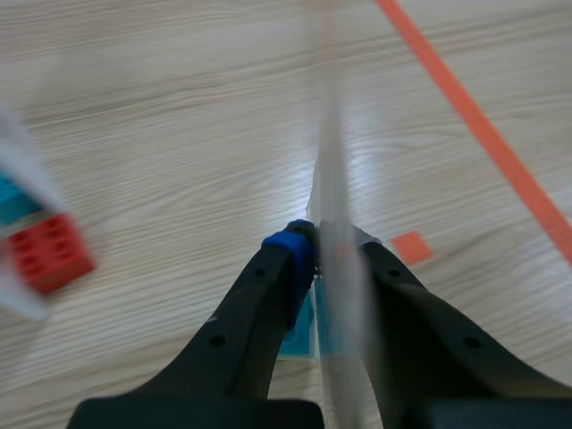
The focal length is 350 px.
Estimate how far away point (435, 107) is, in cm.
27.7
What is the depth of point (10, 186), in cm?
20.1
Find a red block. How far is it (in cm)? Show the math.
Position in the image: (50, 256)
Opposite edges: (35, 225), (64, 284)
Size in pixels = sqrt((64 - 35)**2 + (284 - 225)**2) = 66 px
True size ~ 3.6 cm
Distance from the camera = focal length * true size / size in pixels = 350 * 3.6 / 66 = 19.1 cm
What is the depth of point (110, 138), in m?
0.25
